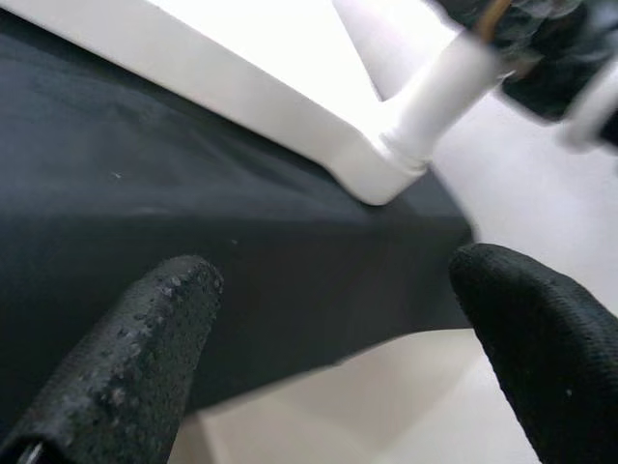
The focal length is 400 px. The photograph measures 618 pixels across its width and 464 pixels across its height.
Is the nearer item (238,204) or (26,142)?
(26,142)

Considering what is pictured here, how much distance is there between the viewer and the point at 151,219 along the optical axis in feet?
0.47

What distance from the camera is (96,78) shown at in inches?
6.28

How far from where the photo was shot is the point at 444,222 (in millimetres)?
315

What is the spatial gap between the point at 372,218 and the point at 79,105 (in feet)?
0.55

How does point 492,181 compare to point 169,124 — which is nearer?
point 169,124

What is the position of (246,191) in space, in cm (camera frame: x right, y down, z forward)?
(-3.2, -1.9, 18.5)

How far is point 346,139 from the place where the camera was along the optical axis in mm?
232

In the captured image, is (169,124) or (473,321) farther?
(169,124)

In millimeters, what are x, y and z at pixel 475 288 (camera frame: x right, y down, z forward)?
(37, 13, 91)

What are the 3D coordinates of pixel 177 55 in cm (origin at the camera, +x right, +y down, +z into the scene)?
(-6.2, -7.9, 17.5)

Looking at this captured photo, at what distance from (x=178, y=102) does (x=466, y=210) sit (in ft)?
0.96

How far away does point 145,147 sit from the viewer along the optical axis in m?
0.16

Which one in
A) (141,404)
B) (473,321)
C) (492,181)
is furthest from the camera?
(492,181)

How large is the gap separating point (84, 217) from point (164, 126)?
0.205 ft

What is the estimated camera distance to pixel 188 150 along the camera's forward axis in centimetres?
17.5

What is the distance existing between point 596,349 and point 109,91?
180 millimetres

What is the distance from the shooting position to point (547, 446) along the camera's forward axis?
0.222 feet

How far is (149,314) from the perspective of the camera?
0.219 ft

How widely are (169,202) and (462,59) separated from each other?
0.16 m

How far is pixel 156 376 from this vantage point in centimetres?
6.5

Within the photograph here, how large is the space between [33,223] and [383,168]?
0.587 ft

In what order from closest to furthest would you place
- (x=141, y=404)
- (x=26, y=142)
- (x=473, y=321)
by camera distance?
(x=141, y=404), (x=473, y=321), (x=26, y=142)
